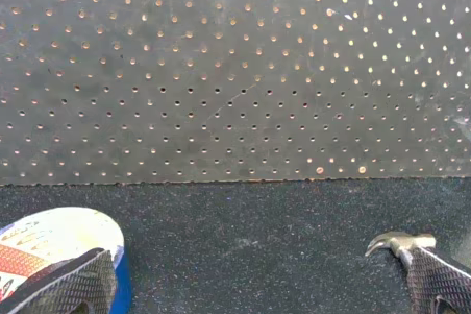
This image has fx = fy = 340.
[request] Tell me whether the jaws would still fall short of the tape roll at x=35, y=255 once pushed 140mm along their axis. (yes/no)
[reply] No.
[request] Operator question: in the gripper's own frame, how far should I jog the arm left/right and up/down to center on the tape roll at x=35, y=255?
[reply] To center the tape roll at x=35, y=255 on the tool axis, the gripper moves 0.172m to the left and 0.117m down.
